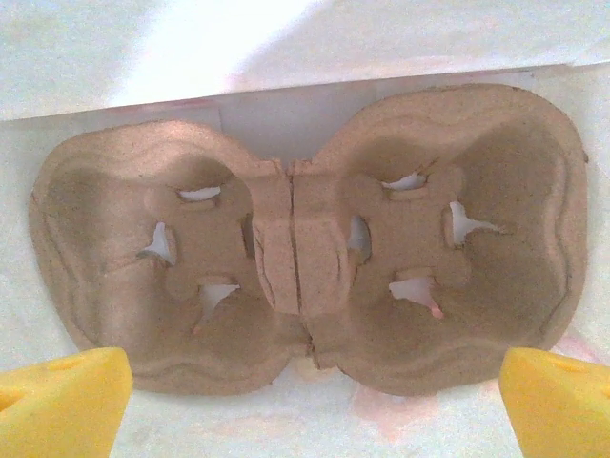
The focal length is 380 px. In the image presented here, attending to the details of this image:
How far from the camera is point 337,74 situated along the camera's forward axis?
163 mm

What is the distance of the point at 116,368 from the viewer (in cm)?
8.8

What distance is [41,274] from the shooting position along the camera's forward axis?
18.8 cm

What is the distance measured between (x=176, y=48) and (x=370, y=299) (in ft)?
0.465

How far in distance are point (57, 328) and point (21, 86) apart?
12.3 cm

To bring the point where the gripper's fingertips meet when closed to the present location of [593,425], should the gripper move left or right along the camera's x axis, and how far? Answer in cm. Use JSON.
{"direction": "right", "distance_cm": 4.8}

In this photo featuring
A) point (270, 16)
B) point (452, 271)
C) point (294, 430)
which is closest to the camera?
point (270, 16)

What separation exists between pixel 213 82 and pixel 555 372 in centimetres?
15.9

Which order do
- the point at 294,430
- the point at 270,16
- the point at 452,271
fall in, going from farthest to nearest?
the point at 294,430 → the point at 452,271 → the point at 270,16

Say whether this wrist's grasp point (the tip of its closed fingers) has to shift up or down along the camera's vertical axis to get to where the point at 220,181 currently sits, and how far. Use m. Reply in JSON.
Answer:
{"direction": "up", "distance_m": 0.057}

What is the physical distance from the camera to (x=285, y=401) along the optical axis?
0.207 meters

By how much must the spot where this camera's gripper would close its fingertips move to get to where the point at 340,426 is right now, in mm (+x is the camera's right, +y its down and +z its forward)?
(16, 77, 118)

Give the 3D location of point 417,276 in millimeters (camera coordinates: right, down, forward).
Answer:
(53, 23, 182)

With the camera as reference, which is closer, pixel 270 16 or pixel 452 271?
pixel 270 16

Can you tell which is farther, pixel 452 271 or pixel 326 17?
pixel 452 271

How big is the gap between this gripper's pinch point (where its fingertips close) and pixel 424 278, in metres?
0.108

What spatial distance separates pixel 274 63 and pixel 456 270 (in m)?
0.127

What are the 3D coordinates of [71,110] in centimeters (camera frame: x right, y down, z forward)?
(-11.0, -5.5, 17.0)

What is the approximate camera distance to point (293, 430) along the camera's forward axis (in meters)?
0.212

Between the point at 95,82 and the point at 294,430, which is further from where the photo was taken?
the point at 294,430

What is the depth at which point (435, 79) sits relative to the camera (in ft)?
0.531

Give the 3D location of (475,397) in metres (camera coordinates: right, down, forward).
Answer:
(0.091, 0.092, 0.203)

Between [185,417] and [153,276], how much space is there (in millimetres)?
88

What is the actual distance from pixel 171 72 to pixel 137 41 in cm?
1.9

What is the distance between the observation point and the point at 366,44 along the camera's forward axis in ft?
0.524

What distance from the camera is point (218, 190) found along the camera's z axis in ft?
0.584

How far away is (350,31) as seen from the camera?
159 mm
